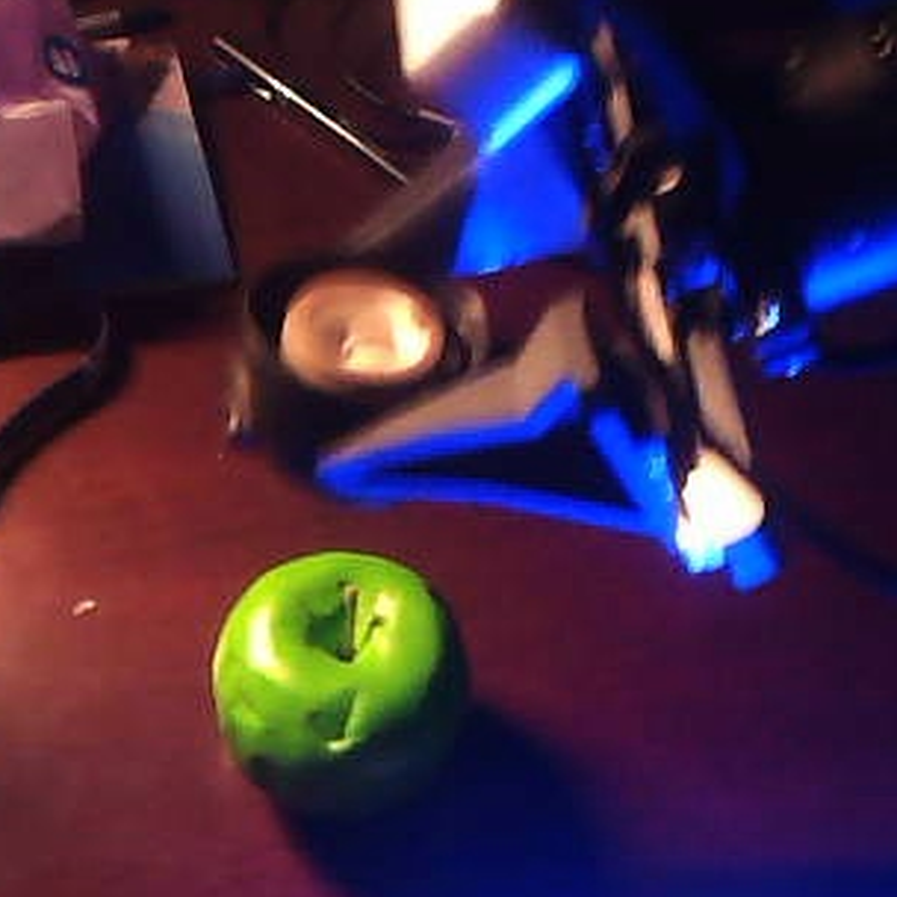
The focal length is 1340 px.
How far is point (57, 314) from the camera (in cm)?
55.1
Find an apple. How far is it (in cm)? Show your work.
Location: (340, 674)
Edges: (313, 556), (364, 811)
Size in the image = sqrt((364 - 313)^2 + (811 - 556)^2) = 260 px
Physical size ≈ 7.9 cm
Distance = focal length * physical size / size in the image = 1340 * 7.9 / 260 = 40.7 cm
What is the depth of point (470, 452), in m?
0.299
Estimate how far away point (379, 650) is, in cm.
40.0
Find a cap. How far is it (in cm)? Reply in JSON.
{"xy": [355, 337], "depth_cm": 32.8}
